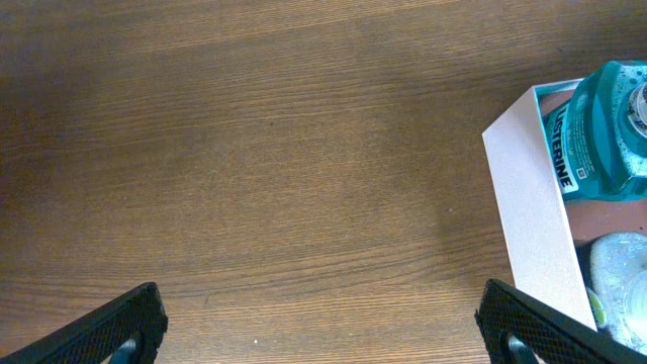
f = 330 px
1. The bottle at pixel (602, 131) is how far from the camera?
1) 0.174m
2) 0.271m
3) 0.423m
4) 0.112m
1
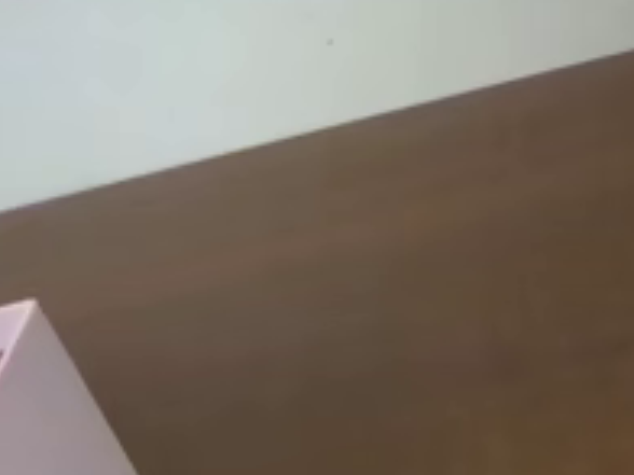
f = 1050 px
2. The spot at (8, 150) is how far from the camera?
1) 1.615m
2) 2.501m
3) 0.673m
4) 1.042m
3
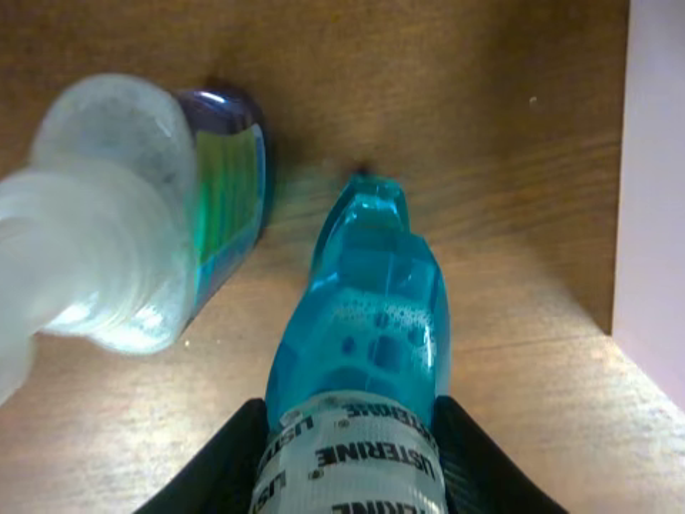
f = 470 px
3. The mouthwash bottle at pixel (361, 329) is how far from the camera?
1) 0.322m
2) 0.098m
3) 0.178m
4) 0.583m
2
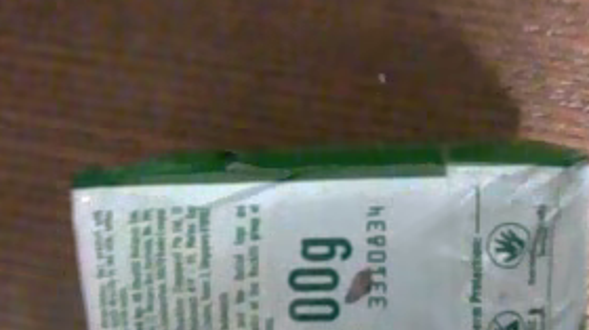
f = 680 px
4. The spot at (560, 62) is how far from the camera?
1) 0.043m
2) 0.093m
2
